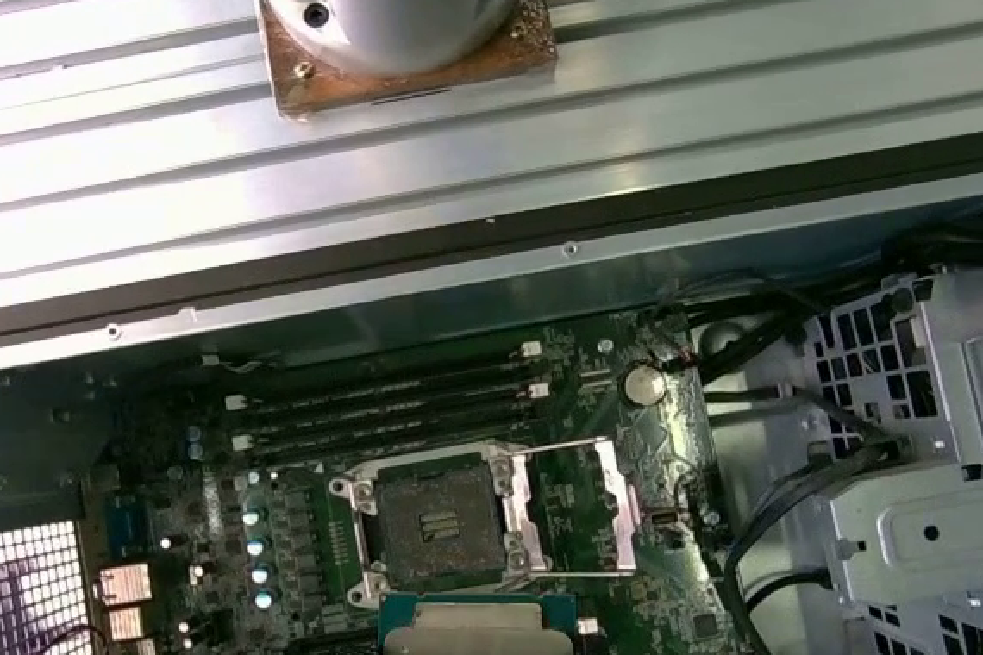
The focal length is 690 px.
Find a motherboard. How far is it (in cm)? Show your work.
Position in the image: (537, 459)
Edges: (101, 599), (724, 521)
Size in the image = √((724 - 101)² + (599 - 521)²) = 628 px
Real size ≈ 30.2 cm
Distance = focal length × real size / size in the image = 690 × 30.2 / 628 = 33.2 cm
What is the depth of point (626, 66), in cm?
37.6
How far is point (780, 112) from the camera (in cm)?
36.4
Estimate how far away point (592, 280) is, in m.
0.251
